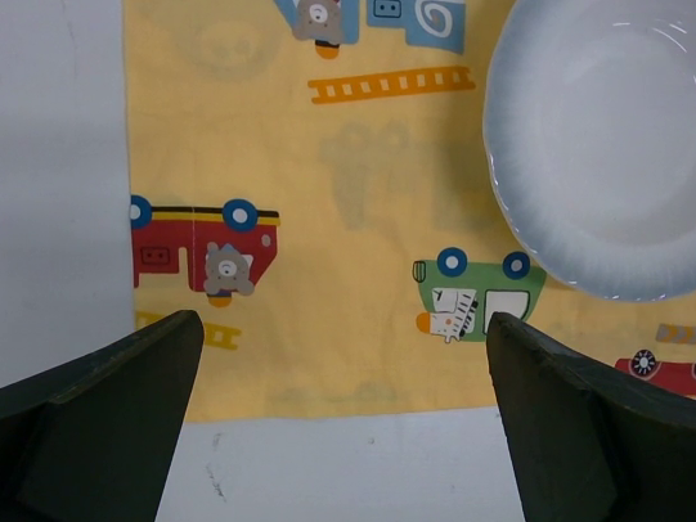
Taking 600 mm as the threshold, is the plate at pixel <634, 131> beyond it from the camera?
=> No.
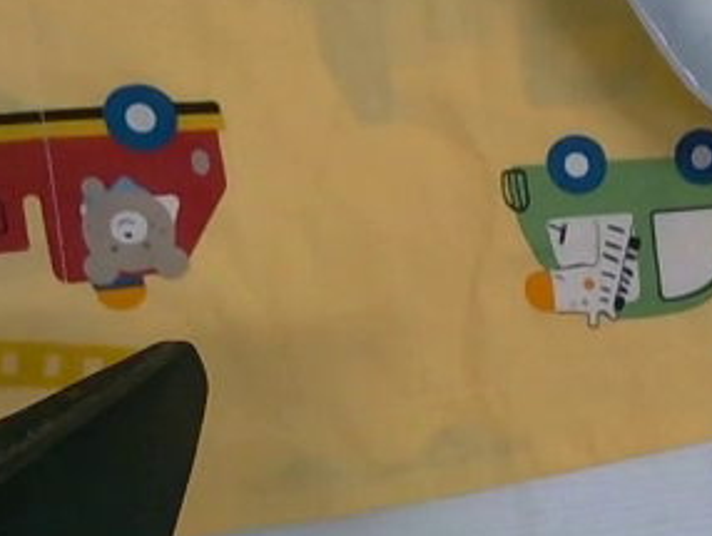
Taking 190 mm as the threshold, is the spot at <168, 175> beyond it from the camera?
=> Yes.
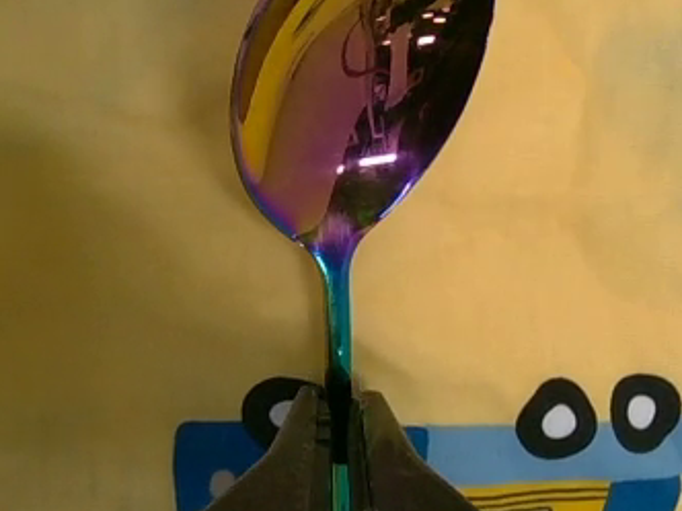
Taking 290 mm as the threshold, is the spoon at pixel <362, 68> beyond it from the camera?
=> No.
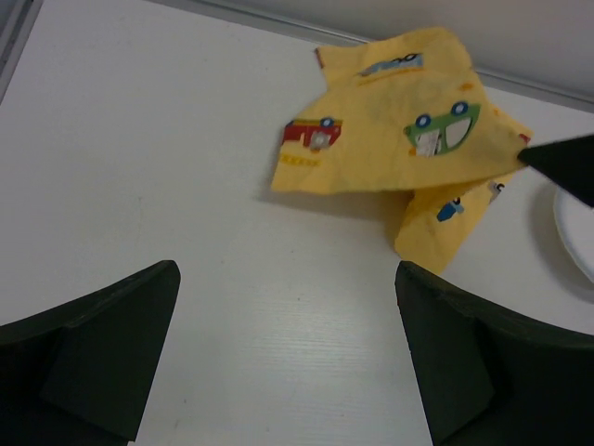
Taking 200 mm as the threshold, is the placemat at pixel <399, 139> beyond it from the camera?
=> Yes.
